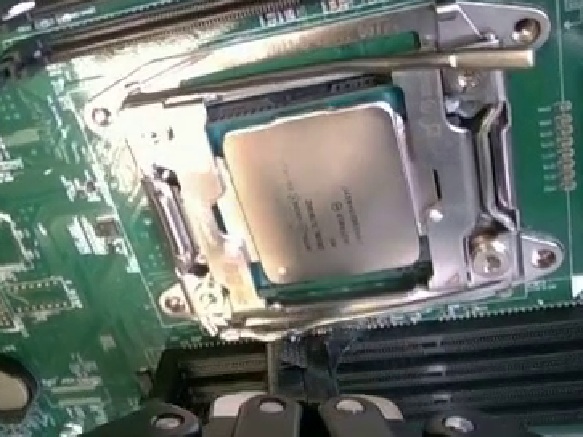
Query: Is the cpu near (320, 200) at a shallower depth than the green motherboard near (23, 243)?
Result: Yes
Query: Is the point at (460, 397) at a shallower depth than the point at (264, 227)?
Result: No
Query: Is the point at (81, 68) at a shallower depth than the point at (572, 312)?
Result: Yes
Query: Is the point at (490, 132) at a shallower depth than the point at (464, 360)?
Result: Yes
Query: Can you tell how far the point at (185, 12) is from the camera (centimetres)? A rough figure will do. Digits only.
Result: 13
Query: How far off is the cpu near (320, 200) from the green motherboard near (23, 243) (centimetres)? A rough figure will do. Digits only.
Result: 8
